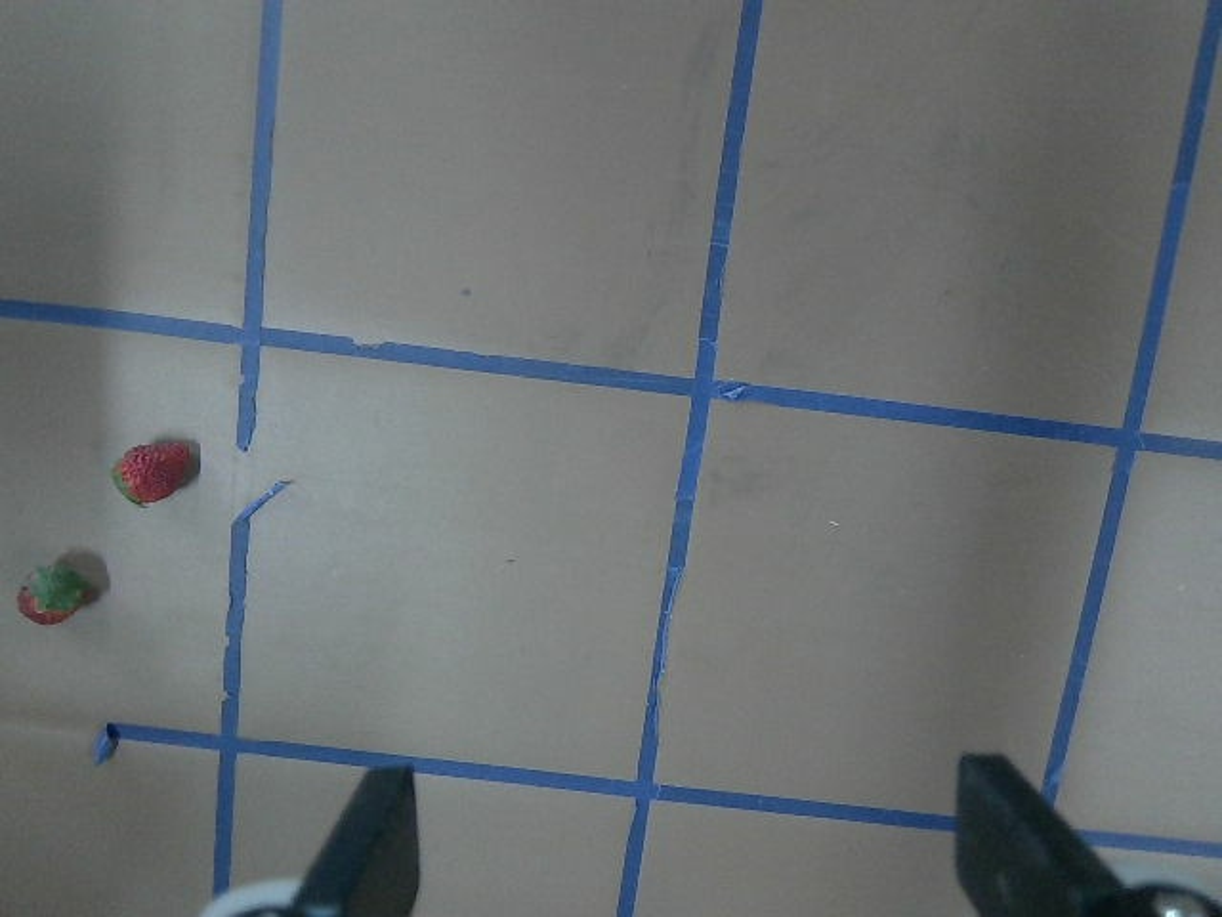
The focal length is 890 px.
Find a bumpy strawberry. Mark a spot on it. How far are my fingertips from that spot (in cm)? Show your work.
Where the fingertips would meet: pixel (681, 780), depth: about 16.0 cm
Bumpy strawberry: pixel (155, 469), depth: about 46.5 cm
Forward = object depth - fingertip depth = 46.5 - 16.0 = 30.5 cm
Right of the fingertips: about -25.3 cm
Down from the fingertips: about -5.4 cm
Straight-line distance = sqrt(forward^2 + right^2 + down^2) = sqrt(30.5^2 + (-25.3)^2 + (-5.4)^2) = 40.0 cm
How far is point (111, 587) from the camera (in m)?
0.500
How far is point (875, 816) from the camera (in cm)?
52.2
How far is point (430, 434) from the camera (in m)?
0.484
